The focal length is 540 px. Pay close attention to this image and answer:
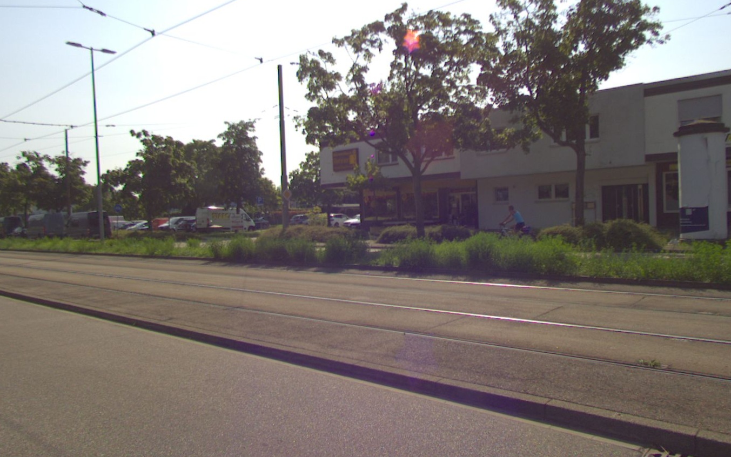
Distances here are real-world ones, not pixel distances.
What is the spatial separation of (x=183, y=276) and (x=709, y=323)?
12.3m

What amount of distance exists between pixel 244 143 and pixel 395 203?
14.7m

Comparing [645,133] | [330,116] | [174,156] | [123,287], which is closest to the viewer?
[123,287]

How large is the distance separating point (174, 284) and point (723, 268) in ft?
37.8

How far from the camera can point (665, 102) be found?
24.9 meters

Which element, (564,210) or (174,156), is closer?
(564,210)

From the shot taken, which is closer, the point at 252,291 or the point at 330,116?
the point at 252,291

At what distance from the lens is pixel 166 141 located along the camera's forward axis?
44589mm

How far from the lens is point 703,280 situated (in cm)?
930

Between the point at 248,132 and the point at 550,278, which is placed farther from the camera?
the point at 248,132

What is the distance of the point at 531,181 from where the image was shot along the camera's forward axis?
31287 mm

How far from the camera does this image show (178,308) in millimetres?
9443

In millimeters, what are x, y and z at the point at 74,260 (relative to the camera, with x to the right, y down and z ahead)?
(-12874, 1376, 23832)

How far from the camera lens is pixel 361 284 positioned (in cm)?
1161

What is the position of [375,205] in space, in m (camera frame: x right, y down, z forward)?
(0.71, -1.70, 39.63)

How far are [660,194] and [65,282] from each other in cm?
2628

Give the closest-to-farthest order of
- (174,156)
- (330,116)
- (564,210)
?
(330,116), (564,210), (174,156)

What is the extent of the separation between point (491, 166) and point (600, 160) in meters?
5.96

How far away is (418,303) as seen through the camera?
8.90 m

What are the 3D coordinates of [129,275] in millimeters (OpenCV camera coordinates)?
(-6924, 1344, 15780)

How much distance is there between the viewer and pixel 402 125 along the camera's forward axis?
24263 millimetres

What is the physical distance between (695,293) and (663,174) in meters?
20.6

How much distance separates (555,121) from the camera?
66.6ft
